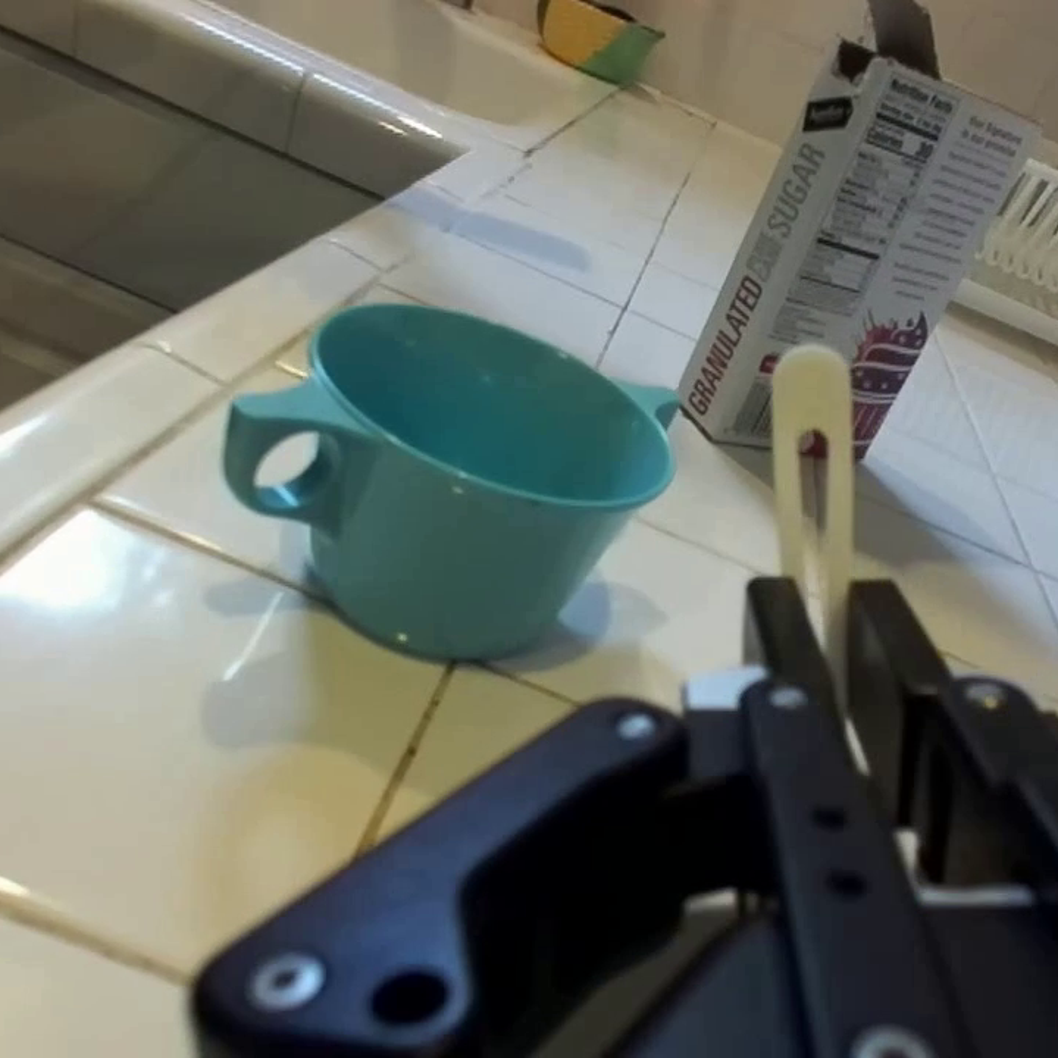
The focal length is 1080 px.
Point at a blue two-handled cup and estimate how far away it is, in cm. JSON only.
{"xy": [451, 553], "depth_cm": 24.8}
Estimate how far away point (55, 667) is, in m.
0.227
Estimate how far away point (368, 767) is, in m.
0.238
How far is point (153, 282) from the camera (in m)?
0.802
